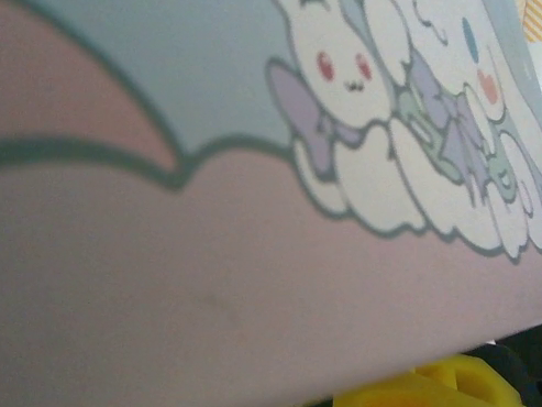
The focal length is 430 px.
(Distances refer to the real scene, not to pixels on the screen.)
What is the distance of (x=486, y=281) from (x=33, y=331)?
0.243 ft

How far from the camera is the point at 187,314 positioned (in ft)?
0.138

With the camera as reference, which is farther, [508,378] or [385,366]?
[508,378]

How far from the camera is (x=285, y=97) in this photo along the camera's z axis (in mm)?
57

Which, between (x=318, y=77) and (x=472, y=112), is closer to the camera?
(x=318, y=77)

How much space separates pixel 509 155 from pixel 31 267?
99 mm

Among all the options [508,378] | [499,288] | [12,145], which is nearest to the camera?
[12,145]

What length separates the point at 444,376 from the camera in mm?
113

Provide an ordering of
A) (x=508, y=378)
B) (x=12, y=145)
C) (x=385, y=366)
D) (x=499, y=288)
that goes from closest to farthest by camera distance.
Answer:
(x=12, y=145), (x=385, y=366), (x=499, y=288), (x=508, y=378)

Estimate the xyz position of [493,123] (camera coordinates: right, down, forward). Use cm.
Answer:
(4.9, -1.8, 9.6)

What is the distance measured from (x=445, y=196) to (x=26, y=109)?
65 millimetres

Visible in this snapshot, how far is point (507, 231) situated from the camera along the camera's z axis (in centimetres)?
9.0

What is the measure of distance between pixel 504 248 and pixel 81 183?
81 millimetres

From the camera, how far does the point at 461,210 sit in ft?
0.257

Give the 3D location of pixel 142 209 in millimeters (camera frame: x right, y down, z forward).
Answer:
(-12, 1, 42)

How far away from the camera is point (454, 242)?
0.244 ft

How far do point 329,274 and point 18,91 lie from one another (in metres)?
0.039

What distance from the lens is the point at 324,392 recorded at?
0.168 feet

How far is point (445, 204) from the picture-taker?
7.5cm

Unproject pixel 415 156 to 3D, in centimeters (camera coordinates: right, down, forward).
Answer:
(2.4, -0.8, 7.2)

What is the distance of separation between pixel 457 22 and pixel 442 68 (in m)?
0.018

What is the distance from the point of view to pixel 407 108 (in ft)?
0.244
